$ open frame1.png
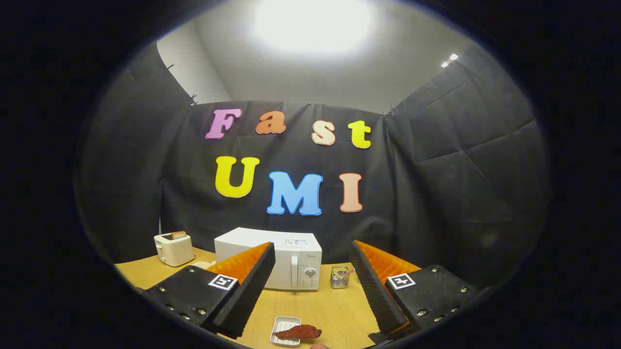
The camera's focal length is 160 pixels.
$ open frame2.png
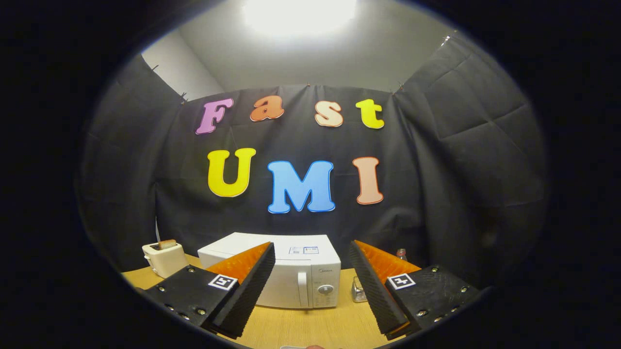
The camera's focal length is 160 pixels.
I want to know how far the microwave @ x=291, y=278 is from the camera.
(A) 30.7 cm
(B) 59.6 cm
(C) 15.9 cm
A
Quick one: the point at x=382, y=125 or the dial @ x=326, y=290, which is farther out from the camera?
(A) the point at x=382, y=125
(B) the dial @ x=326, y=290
A
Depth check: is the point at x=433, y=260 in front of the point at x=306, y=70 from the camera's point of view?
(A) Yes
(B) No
A
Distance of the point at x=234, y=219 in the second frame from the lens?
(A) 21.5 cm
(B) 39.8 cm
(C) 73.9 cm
C
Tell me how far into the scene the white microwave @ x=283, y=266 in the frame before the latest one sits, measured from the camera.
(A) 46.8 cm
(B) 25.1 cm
A
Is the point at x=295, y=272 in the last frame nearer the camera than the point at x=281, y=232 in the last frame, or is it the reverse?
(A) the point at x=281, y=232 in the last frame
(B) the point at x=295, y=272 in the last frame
B
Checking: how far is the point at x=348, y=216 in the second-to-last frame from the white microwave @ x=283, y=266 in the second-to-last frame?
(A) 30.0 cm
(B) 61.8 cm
B
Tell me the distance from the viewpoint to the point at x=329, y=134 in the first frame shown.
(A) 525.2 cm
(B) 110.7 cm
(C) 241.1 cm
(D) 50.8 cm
B
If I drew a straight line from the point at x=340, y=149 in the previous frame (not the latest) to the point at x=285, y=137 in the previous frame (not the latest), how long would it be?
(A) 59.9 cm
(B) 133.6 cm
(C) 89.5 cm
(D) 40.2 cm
D
